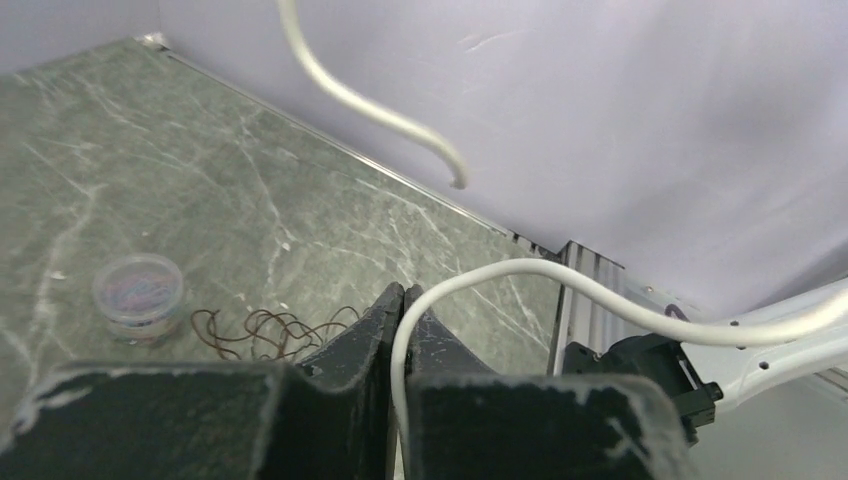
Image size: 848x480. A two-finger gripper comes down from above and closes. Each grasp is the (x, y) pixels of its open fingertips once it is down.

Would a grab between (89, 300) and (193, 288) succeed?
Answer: Yes

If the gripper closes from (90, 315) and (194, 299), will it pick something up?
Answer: Yes

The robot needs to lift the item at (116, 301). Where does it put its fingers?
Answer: [[84, 319], [197, 295]]

